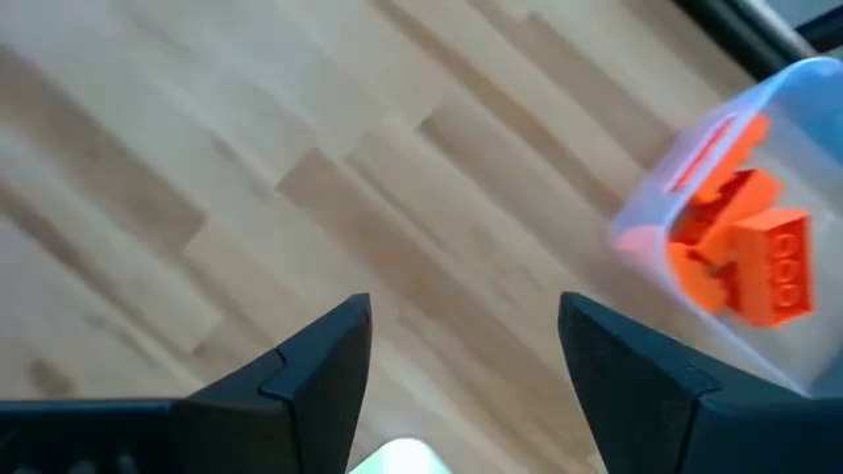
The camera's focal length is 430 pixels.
forward fingertip travel left to the orange-red block at pixel 768,235: 131 millimetres
L/R of the orange-red block at pixel 768,235 w.r.t. gripper: Right
